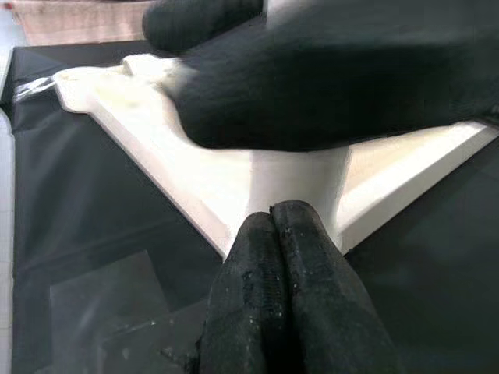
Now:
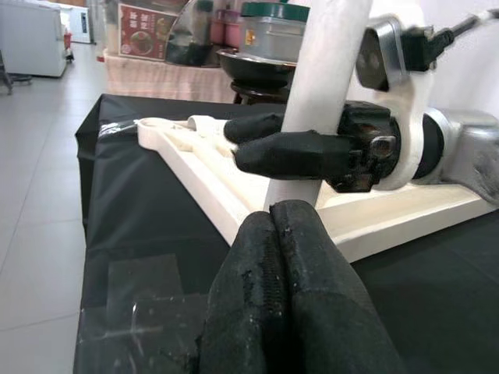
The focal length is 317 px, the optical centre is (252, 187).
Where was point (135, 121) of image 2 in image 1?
[54, 76]
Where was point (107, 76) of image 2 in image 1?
[24, 28]
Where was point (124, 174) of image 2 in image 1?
[48, 152]
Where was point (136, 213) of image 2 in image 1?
[69, 208]
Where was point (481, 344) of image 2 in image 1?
out of view
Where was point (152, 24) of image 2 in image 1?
out of view
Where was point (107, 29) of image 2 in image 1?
out of view
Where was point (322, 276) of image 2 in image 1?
on the gripper
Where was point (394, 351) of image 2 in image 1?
on the gripper
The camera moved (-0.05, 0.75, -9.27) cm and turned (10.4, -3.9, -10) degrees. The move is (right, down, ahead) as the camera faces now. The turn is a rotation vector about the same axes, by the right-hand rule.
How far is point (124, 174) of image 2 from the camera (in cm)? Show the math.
Match in image 1: (48, 152)
Lens distortion: small
Corrected for the turn = (48, 152) rotated by (-10.4, 3.9, 10) degrees = (83, 178)
Shift in x = 83 - 124 = -41 px
Pixels from centre = 83 - 252 = -169 px
Depth = (focal length * move right - pixels from centre * move ahead) / shift = (317 * (-0.05) - (-169) * (-9.27)) / (-41) = (-15.85 - 1566.63) / (-41) = -1582.48 / (-41) = 38.6 cm
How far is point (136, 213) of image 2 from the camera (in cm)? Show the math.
Match in image 1: (69, 208)
Lens distortion: small
Corrected for the turn = (69, 208) rotated by (-10.4, 3.9, 10) degrees = (88, 235)
Shift in x = 88 - 136 = -48 px
Pixels from centre = 88 - 252 = -164 px
Depth = (focal length * move right - pixels from centre * move ahead) / shift = (317 * (-0.05) - (-164) * (-9.27)) / (-48) = (-15.85 - 1520.28) / (-48) = -1536.13 / (-48) = 32.0 cm
